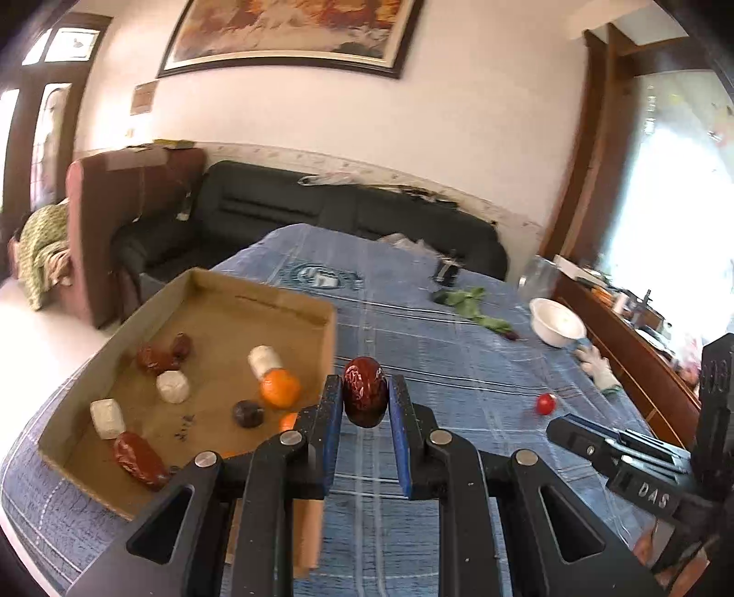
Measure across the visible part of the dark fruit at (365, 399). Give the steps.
Actual span ~ 3.0 cm
Opposite edges: (365, 357), (365, 427)
Span in the image = 427 - 357 = 70 px
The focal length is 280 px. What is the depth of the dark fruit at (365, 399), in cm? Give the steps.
Depth = focal length * actual span / span in the image = 280 * 3.0 / 70 = 12.0 cm
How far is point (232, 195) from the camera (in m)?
1.373
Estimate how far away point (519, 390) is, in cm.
35.9
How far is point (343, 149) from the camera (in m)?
1.471
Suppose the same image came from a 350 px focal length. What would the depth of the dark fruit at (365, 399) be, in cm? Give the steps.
Depth = focal length * actual span / span in the image = 350 * 3.0 / 70 = 15.0 cm
